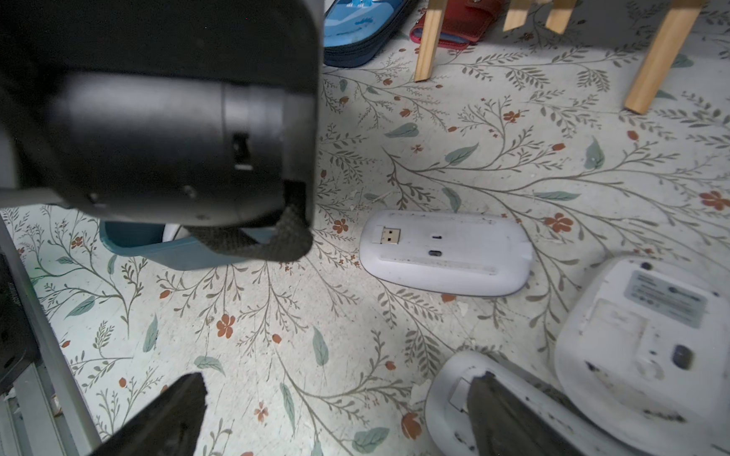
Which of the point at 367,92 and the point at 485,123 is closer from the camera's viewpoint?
the point at 485,123

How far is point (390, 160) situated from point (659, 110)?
21.0cm

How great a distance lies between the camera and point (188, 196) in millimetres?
58

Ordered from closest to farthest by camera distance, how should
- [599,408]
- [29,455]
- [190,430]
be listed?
[190,430] < [599,408] < [29,455]

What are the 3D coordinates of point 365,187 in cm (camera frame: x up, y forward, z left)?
(3.5, 26.2, 0.1)

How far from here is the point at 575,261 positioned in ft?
0.66

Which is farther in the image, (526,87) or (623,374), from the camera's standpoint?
(526,87)

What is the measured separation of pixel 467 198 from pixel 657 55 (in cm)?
15.5

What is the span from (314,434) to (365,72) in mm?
342

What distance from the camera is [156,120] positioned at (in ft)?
0.17

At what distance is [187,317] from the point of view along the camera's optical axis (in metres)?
0.23

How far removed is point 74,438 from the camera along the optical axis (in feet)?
0.65

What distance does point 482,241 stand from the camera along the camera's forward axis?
0.19 metres

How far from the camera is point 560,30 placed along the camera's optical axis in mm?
239

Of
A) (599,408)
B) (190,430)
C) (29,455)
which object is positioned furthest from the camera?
(29,455)

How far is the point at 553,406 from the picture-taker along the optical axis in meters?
0.15

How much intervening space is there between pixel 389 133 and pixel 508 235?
0.15m

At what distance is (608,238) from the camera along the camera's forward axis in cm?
20.5

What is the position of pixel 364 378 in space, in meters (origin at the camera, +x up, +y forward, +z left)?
(-0.093, 0.187, 0.002)

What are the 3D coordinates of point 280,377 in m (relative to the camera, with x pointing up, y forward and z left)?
(-0.099, 0.195, 0.061)

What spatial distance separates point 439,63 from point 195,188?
33.5 centimetres

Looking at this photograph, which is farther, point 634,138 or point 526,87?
point 526,87

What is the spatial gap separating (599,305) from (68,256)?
0.48 metres
